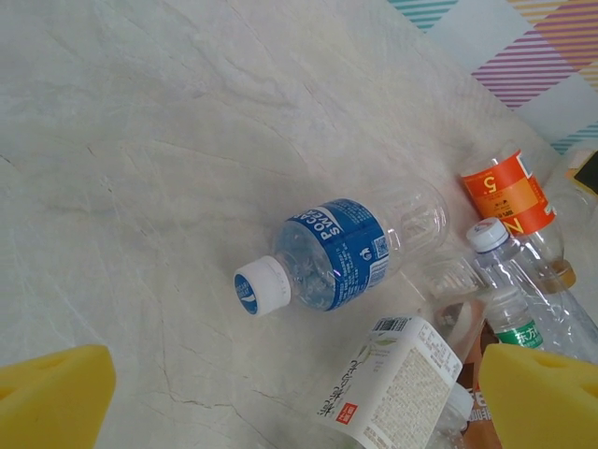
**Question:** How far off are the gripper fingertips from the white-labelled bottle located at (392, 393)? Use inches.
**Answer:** approx. 4.7 in

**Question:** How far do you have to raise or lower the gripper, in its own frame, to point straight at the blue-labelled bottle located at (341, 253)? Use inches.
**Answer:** down 1.3 in

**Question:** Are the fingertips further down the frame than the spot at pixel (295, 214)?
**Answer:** yes

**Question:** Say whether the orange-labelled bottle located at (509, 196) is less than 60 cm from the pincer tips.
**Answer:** yes

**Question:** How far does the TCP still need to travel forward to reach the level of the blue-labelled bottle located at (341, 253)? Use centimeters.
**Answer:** approx. 11.2 cm

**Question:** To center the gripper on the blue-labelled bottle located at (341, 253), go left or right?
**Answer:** right

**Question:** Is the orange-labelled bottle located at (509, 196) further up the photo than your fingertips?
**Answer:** yes

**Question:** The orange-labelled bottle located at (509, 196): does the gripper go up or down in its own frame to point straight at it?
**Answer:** down

